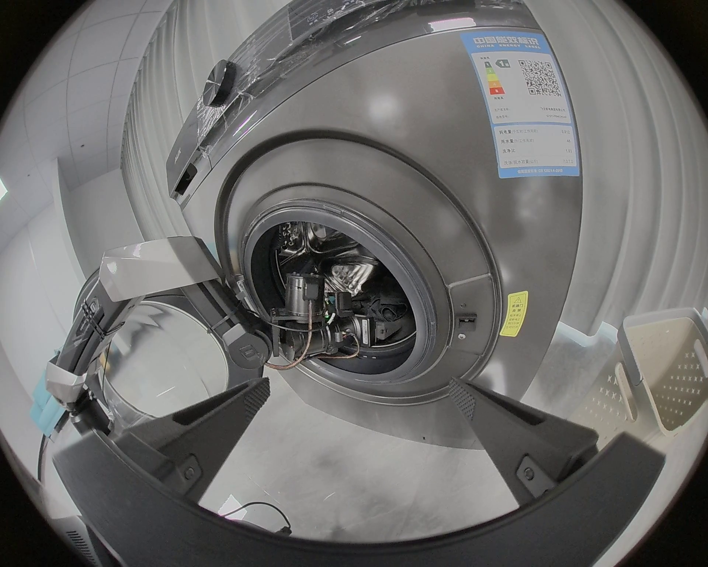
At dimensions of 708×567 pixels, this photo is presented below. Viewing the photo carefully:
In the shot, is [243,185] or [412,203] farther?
[243,185]

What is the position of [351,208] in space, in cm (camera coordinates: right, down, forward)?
(-0.3, -7.1, 17.4)

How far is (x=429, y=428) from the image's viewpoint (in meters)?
0.337

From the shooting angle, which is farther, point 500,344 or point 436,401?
point 436,401

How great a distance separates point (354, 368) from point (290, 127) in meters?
0.380

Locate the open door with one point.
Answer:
(154, 355)

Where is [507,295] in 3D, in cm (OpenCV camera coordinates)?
(13.7, 1.1, 14.3)

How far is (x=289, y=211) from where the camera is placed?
0.198m

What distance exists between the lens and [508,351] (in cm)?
16.8

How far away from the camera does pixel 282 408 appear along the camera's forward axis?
25.19 inches

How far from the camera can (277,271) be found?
373mm

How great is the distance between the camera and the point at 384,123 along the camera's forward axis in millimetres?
115

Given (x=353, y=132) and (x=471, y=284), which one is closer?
(x=353, y=132)

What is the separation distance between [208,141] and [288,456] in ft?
2.598

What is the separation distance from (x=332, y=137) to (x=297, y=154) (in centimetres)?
4.2

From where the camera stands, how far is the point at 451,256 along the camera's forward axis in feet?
0.513

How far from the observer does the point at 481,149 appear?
0.323ft

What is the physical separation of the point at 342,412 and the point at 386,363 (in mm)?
297
